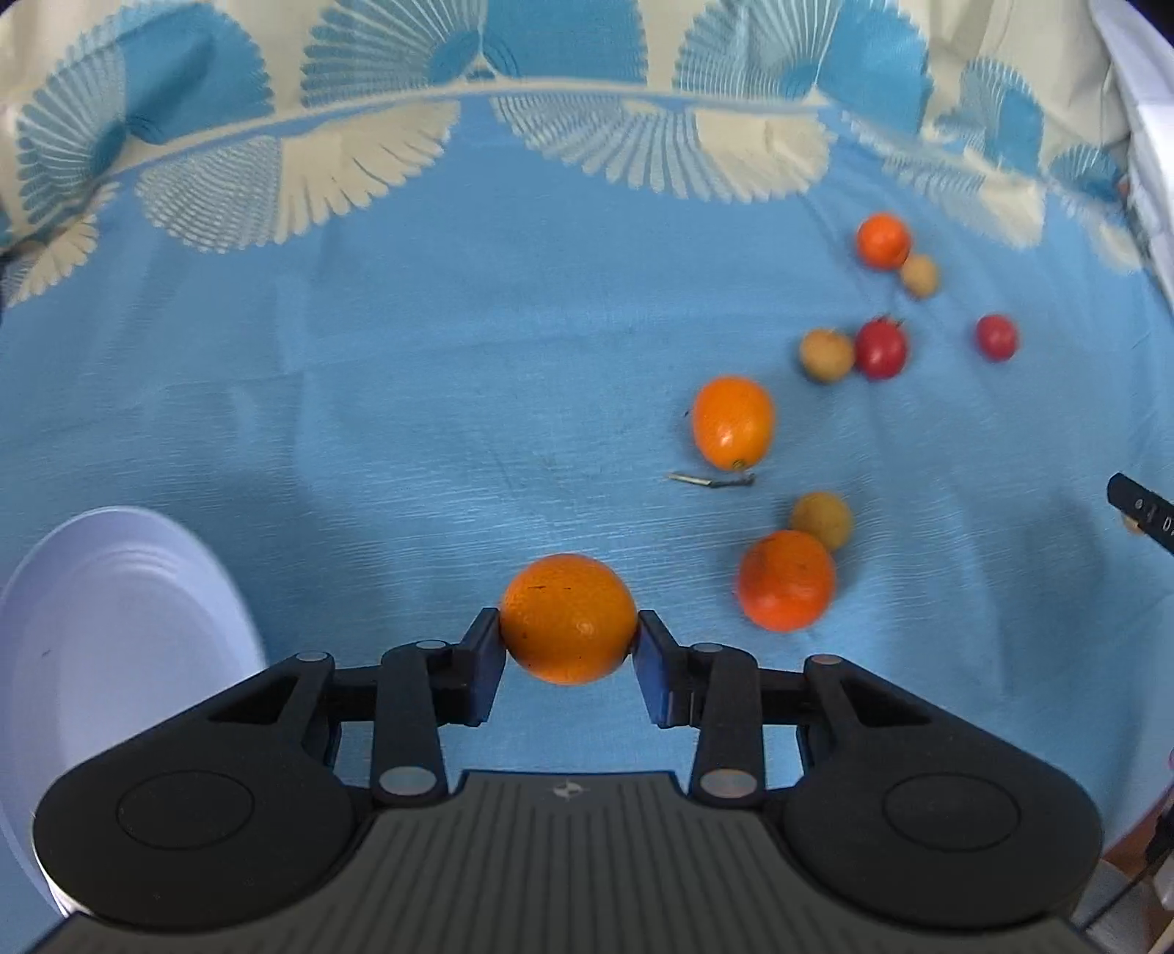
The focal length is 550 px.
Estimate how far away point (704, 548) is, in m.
0.21
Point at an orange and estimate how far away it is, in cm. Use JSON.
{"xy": [569, 614], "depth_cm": 12.5}
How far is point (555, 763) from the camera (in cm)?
17.5
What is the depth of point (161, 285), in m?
0.25
